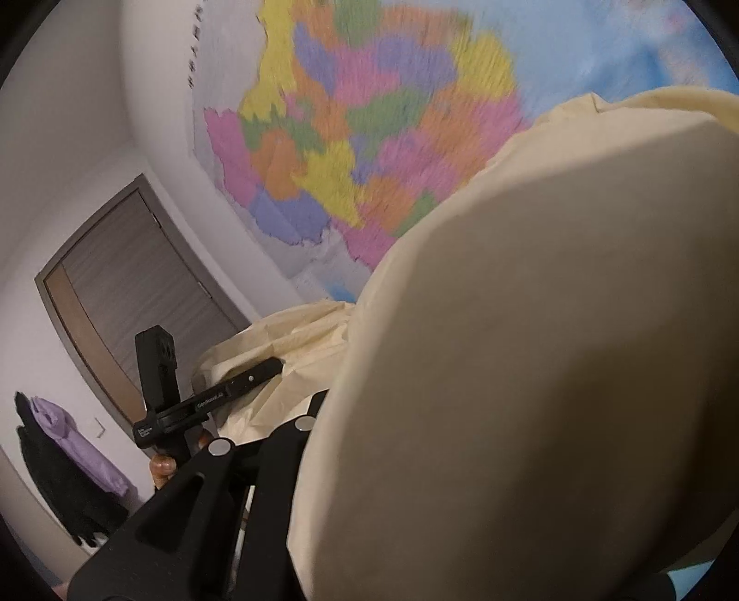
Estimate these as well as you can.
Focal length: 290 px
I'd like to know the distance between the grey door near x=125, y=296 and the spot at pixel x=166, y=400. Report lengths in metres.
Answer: Somewhere around 1.452m.
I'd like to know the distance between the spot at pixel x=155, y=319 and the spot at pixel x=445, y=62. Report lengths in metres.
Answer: Somewhere around 1.596m.
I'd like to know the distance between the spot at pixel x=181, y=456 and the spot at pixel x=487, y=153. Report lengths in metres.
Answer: Somewhere around 0.391m.
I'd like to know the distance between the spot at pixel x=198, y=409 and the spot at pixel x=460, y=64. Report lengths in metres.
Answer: Somewhere around 0.370m.
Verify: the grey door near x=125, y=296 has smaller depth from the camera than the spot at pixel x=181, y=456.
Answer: no
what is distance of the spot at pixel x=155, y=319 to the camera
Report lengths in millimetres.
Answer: About 1188mm from the camera.
